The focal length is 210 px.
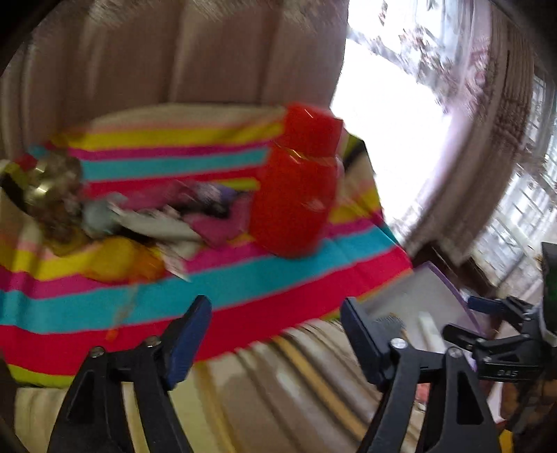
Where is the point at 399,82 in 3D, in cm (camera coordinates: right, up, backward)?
(57.2, 72.4, -66.4)

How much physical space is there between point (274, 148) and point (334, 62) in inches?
19.43

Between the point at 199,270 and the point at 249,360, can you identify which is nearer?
the point at 249,360

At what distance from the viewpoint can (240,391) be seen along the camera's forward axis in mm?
142

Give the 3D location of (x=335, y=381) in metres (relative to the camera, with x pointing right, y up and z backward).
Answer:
(0.053, -0.125, -0.154)

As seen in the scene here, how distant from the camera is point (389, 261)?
0.39 m

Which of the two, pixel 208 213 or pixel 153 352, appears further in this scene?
pixel 208 213

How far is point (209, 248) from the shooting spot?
337 millimetres

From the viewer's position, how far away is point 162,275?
0.28 m

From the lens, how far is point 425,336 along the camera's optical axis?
0.37 meters

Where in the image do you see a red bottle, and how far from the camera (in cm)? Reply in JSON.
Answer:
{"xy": [296, 188], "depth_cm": 27.2}

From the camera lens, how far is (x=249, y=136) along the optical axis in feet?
2.01

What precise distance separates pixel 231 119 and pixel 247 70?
0.556 feet

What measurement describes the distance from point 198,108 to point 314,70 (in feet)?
1.23

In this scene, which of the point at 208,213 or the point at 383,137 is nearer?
the point at 208,213

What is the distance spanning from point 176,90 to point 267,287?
58.1 centimetres

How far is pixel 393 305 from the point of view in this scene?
0.44 m

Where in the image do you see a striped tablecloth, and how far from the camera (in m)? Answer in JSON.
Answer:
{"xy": [244, 279], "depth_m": 0.308}

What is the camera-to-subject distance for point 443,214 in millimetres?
1224
